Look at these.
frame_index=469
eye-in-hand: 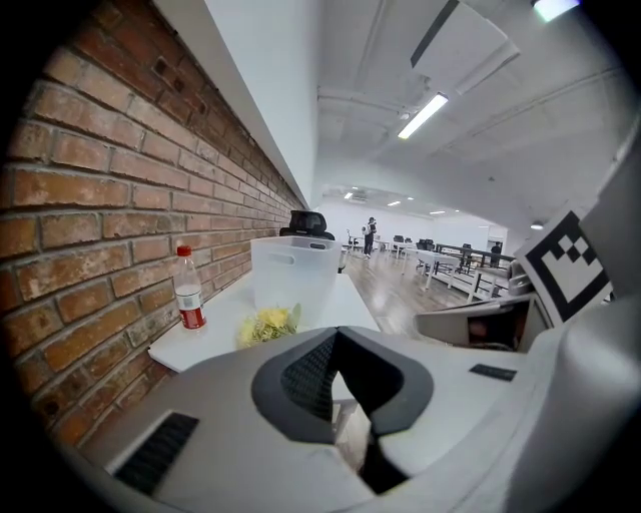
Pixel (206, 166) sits 14.4 inches from the camera.
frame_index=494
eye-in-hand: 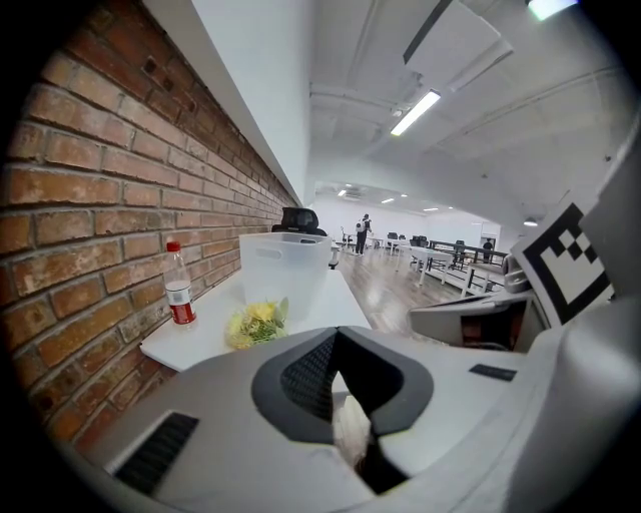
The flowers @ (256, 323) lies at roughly 11.0 inches from the camera.
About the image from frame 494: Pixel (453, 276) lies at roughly 130.2 inches from the camera.
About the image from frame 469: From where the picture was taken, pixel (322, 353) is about 3.2 inches away.
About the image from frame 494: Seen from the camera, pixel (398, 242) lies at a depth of 188.3 inches.
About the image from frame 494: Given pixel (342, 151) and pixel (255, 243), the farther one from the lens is pixel (342, 151).
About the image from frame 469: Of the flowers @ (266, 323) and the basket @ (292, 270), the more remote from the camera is the basket.
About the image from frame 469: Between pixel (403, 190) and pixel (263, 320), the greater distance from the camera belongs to pixel (403, 190).
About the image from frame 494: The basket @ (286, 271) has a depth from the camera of 15.6 inches.
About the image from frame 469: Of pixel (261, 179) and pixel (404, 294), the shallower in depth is pixel (261, 179).
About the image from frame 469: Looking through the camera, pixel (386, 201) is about 192.0 inches away.
